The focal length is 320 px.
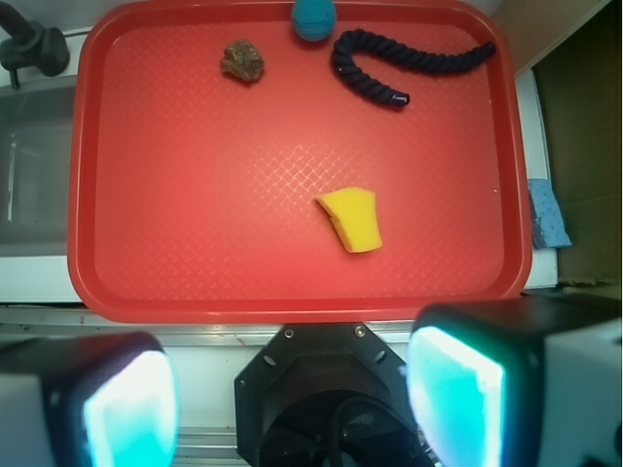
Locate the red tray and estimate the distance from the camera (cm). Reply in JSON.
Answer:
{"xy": [293, 306], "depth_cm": 27.5}

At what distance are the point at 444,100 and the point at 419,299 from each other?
0.19m

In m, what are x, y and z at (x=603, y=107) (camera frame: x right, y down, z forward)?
(0.254, -0.108, 0.234)

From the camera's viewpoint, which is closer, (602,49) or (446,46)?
(602,49)

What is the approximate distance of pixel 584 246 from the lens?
0.27m

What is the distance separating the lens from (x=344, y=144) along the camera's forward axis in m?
0.29

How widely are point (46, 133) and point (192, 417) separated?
303 millimetres

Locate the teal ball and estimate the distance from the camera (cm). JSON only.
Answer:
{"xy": [313, 17], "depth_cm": 26.7}

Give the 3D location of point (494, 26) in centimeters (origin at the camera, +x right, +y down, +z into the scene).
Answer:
(19.2, -20.5, 28.8)

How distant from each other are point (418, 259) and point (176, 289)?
216mm

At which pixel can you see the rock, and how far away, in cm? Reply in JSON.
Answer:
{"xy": [241, 60], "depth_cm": 27.4}

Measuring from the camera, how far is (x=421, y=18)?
29.5 centimetres

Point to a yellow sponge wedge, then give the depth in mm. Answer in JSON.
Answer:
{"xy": [352, 219], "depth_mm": 271}

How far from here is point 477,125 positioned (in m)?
0.29

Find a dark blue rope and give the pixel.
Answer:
(409,60)

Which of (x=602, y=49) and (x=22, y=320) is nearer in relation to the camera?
(x=602, y=49)

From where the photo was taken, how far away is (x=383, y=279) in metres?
0.28

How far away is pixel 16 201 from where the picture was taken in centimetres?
29.0

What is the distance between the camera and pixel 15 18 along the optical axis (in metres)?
0.25

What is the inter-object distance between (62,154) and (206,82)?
154 millimetres

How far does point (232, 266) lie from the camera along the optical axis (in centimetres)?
28.3
